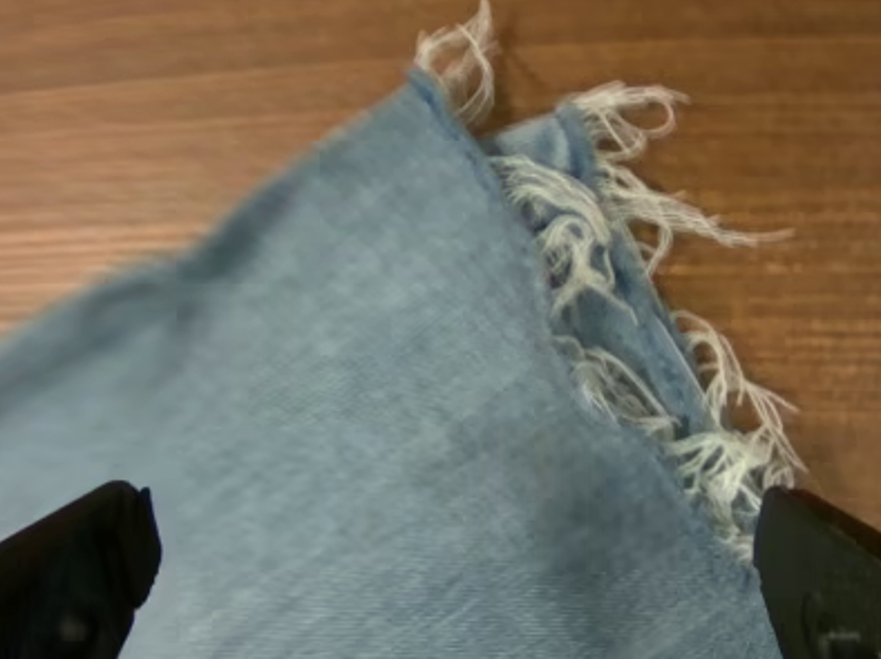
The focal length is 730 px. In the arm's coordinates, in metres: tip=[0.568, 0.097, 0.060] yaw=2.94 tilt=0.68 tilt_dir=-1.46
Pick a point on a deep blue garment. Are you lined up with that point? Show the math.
Deep blue garment: pixel (390, 392)
Where the gripper would land if it went straight down: (532, 477)
Offset right in the picture ≈ -0.033 m
Offset up in the picture ≈ 0.019 m
Picture right, in the arm's axes = (cos(yaw), sin(yaw)) = (cos(2.94), sin(2.94)) = (-0.980, 0.200)
Picture up, in the arm's axes = (-sin(yaw), cos(yaw)) = (-0.200, -0.980)
Move = offset right × picture right + offset up × picture up = -0.033 × (-0.980, 0.200) + 0.019 × (-0.200, -0.980) = (0.029, -0.025) m
Target = tip + move = (0.568, 0.097) + (0.029, -0.025) = (0.597, 0.072) m
Distance to move = √(0.029² + (-0.025)²) = 0.038 m
Lined up (within 0.02 m)? 0.038 ≥ 0.02, so no
